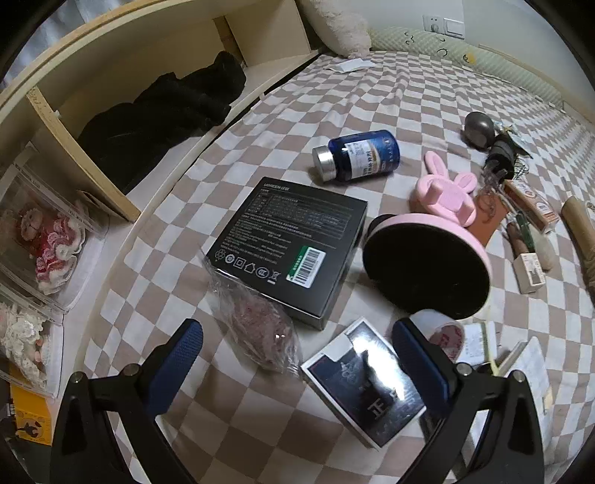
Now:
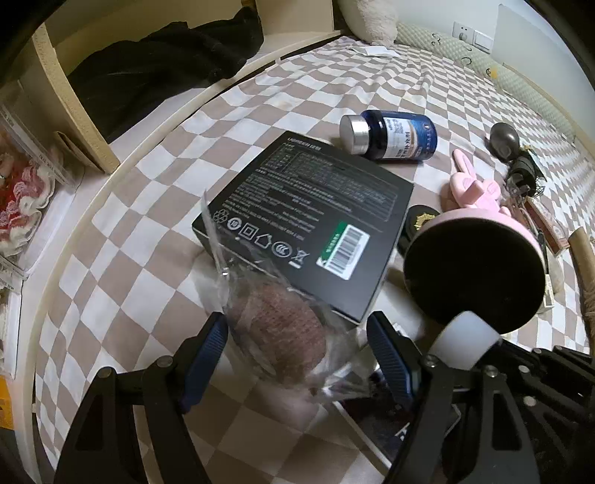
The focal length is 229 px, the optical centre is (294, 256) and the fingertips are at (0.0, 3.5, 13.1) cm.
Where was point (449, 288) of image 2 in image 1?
[404, 283]
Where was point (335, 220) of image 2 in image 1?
[299, 246]
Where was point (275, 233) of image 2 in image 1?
[257, 261]
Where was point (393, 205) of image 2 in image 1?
[346, 224]
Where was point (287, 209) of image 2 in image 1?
[265, 243]
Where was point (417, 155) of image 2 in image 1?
[383, 168]
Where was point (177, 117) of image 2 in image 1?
[183, 166]
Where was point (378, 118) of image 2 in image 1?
[341, 145]
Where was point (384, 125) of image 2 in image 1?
[346, 150]
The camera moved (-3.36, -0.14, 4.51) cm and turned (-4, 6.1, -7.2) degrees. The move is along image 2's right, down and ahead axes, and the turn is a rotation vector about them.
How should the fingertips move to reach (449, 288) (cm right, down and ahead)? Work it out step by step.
Match in image 1: (404, 283)
Lens distortion: too large to triangulate
Depth by eye: about 11.5 cm
Right of the camera: about 9.4 cm
Down from the camera: about 2.0 cm
From the fingertips = (right, down, depth) - fingertips = (9.4, 2.0, 11.5) - (0.0, 3.5, 13.1) = (9.4, -1.5, -1.6) cm
Would closing now pinch that exact spot? no
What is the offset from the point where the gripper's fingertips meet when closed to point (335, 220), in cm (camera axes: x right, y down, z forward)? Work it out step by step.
Match in image 1: (299, 246)
Lens distortion: small
With the camera's turn undone = (299, 246) rotated by (4, -6.1, 7.2) degrees = (277, 229)
Disparity in x = 277 - 335 = -58 px
Pixels from centre = 277 - 294 = -17 px
Depth = (focal length * move right - pixels from centre * move ahead) / disparity = (229 * (-3.36) - (-17) * 4.51) / (-58) = (-769.44 - (-76.67)) / (-58) = -692.77 / (-58) = 11.9 cm
Right of the camera = (x - centre x) * depth / focal length = (335 - 294) * 11.9 / 229 = 2.1 cm
Down from the camera = (y - centre y) * depth / focal length = (220 - 256) * 11.9 / 229 = -1.9 cm
From the fingertips = (right, down, depth) - fingertips = (2.1, -1.9, 11.9) - (0.0, 3.5, 13.1) = (2.1, -5.4, -1.2) cm
Would closing now pinch that exact spot? no
